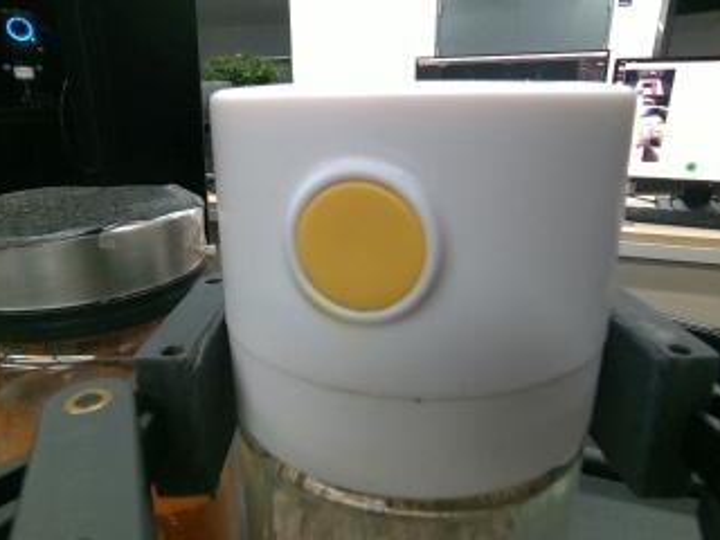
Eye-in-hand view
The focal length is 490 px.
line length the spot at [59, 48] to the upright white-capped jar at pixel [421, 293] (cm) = 153
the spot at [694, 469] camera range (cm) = 7
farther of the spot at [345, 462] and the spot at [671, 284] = spot at [671, 284]
